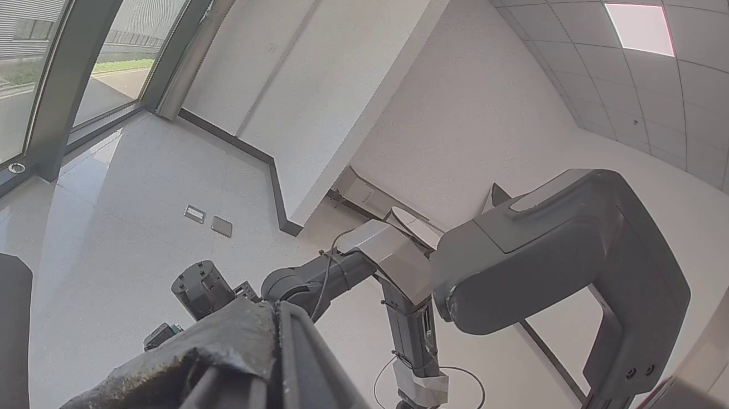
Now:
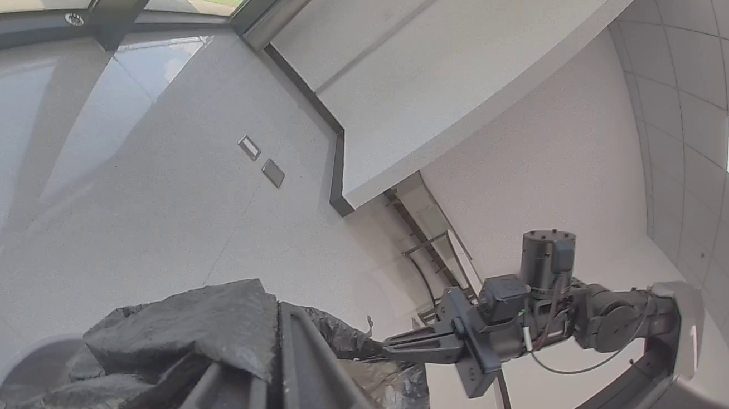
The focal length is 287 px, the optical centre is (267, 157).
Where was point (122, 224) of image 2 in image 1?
[121, 315]
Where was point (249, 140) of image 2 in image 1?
[192, 208]
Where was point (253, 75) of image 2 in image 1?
[177, 145]
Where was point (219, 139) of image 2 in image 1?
[167, 217]
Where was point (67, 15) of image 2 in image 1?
[10, 167]
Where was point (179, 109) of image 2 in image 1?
[126, 206]
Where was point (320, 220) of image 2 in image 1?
[277, 248]
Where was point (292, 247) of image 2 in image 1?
[258, 280]
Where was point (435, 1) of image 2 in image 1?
[310, 21]
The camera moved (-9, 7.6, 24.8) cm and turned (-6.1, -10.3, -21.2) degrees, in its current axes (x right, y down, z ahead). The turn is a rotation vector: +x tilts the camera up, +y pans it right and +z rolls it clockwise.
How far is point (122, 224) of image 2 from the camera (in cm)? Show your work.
In image 1: (121, 315)
Lens distortion: too large to triangulate
Depth ~ 66.0 cm
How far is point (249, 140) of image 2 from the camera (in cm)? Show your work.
In image 1: (192, 208)
Lens distortion: small
Without the rotation = (192, 208) rotated by (6.1, 10.3, 21.2) degrees = (237, 156)
Parallax in y = 156 - 140 = 16 px
Pixels from centre = 156 - 157 = -1 px
Depth = (focal length * move down - pixels from centre * move ahead) / parallax = (287 * 7.6 - (-1) * 24.8) / 16 = (2181.2 - (-24.8)) / 16 = 2206 / 16 = 137.9 cm
